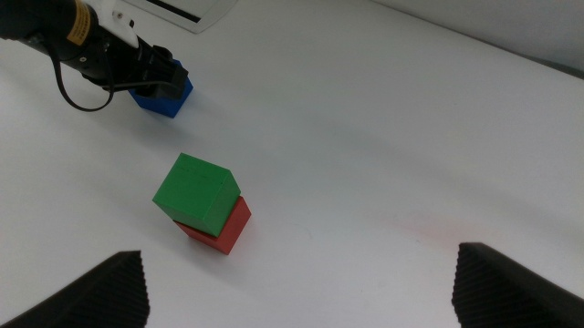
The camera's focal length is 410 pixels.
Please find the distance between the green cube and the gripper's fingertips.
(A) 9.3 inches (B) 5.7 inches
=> (A) 9.3 inches
